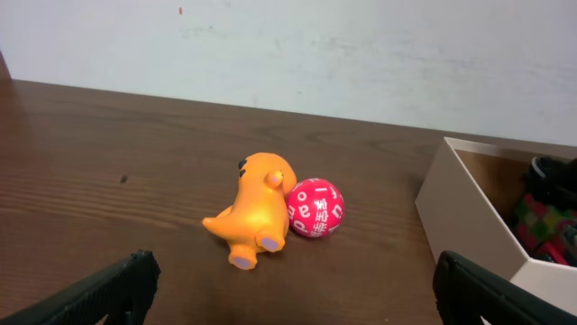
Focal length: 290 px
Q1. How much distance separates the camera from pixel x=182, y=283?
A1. approx. 26.2 centimetres

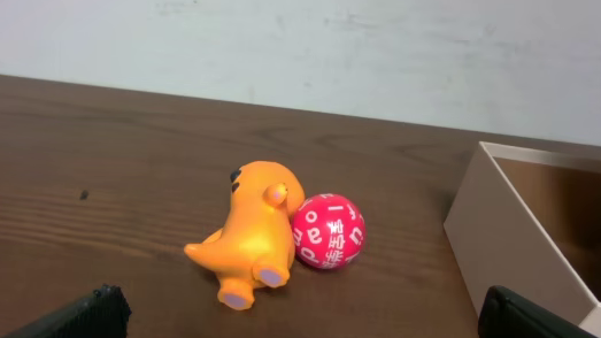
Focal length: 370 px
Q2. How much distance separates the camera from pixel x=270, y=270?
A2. approx. 25.2 centimetres

